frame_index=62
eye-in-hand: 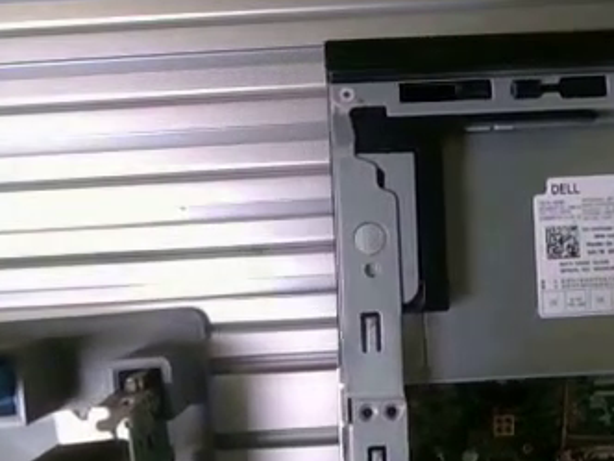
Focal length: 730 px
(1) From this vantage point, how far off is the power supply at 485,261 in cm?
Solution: 22.0
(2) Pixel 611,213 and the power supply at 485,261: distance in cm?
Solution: 4.1
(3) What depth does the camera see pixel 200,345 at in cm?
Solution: 37.6
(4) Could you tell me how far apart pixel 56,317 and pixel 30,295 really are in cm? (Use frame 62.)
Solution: 1.9
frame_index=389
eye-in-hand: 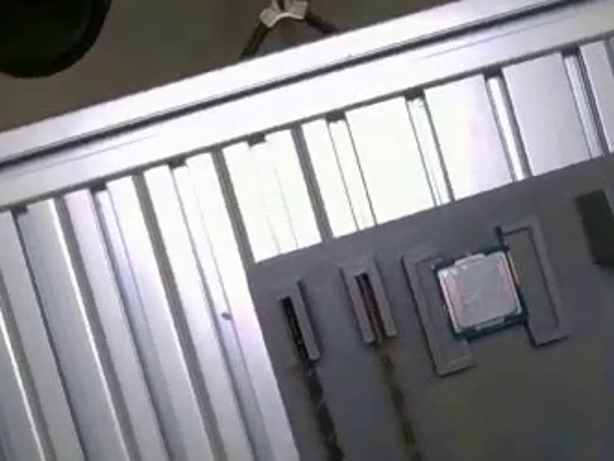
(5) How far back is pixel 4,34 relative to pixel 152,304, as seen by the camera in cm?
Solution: 84.1
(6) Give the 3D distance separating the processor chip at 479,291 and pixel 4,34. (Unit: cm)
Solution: 108.2
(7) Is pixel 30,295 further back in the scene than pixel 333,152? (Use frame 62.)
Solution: yes
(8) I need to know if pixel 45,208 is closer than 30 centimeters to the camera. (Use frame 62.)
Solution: no
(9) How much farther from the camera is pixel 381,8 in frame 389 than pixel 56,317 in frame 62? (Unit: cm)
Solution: 80.5
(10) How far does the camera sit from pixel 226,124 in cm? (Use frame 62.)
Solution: 38.5
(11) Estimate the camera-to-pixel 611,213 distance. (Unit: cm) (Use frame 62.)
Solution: 22.0
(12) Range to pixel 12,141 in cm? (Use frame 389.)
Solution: 36.0
